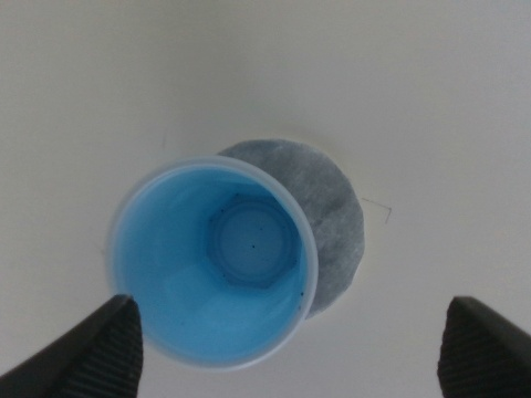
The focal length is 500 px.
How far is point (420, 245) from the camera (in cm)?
24.7
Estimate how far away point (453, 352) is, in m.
0.111
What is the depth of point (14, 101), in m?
0.264
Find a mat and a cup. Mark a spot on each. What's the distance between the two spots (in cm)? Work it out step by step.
Mat: at (332, 221), depth ≈ 24.8 cm
Cup: at (211, 262), depth ≈ 24.3 cm
Difference in the image plane ≈ 6.2 cm
Depth difference = 24.8 - 24.3 = 0.5 cm
Straight-line distance = √(difference in the image plane² + depth difference²) = √(6.2² + 0.5²) = 6.2 cm
